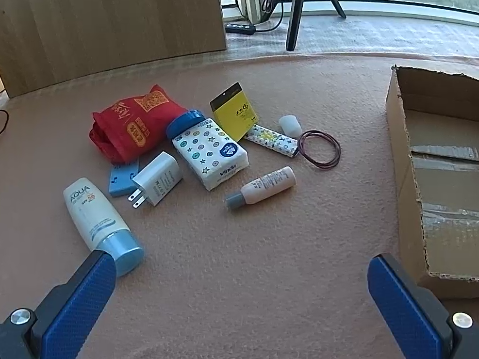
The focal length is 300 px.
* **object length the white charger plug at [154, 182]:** 63 millimeters.
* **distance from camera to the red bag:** 342 millimeters.
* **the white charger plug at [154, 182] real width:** 36 millimeters.
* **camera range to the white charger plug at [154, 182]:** 295 millimeters.
